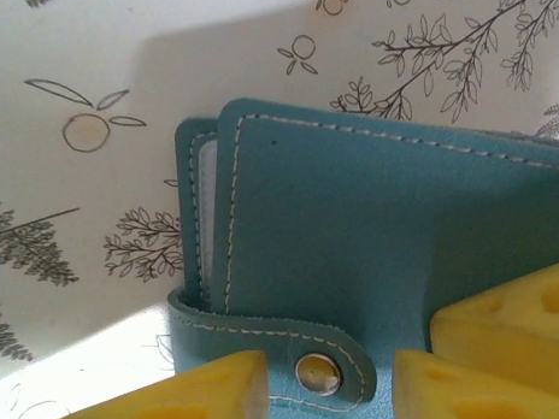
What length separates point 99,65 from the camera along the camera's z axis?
0.097 meters

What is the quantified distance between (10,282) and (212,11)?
71 millimetres

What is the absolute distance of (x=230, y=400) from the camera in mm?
72

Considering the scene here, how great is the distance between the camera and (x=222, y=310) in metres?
0.098

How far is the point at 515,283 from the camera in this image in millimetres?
84

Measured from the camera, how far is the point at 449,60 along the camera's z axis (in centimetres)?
12.9

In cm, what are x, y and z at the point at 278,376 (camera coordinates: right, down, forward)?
(0.0, 3.4, 9.7)

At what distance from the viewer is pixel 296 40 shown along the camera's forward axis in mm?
111

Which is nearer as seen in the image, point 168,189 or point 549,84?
point 168,189

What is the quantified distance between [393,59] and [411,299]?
6.6 cm

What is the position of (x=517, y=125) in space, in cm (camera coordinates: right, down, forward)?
(7.7, -2.7, 14.6)

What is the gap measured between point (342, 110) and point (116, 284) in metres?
0.069

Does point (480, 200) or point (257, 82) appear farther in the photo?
point (257, 82)

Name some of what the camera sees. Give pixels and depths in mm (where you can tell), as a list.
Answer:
- credit cards (207,210)
- teal card holder (402,236): 85 mm

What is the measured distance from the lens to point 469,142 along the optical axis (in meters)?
0.078

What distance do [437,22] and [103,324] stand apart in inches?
4.52

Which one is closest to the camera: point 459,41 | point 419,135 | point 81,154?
point 419,135

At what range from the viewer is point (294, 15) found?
0.109 meters
